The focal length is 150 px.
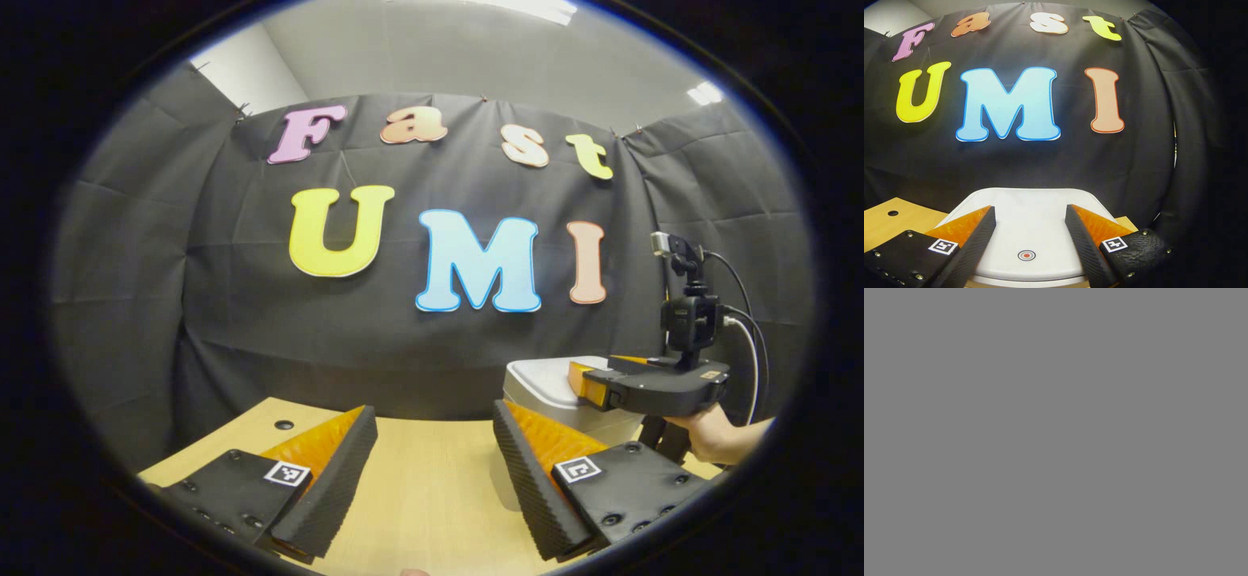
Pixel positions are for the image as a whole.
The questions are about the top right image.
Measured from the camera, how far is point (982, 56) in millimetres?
444

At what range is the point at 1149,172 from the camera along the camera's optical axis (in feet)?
1.839

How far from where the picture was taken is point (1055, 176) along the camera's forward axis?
49.3 cm

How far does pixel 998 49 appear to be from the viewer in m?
0.456

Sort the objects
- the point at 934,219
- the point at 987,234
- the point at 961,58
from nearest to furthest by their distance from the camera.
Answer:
1. the point at 987,234
2. the point at 934,219
3. the point at 961,58

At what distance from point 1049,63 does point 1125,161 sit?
510 millimetres

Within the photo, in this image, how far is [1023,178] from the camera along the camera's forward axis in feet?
1.555

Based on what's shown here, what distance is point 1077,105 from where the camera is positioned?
0.507 metres

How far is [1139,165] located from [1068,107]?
15.41 inches

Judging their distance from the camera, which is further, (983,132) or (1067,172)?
(1067,172)

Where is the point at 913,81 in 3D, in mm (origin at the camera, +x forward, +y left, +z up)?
(370, 596, 318)

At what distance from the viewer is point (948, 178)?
1.394 feet

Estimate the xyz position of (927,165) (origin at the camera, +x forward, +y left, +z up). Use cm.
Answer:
(40.5, 47.6, -9.5)

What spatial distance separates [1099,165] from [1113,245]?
472mm

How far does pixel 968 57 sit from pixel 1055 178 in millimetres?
631

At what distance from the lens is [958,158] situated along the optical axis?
0.433 metres
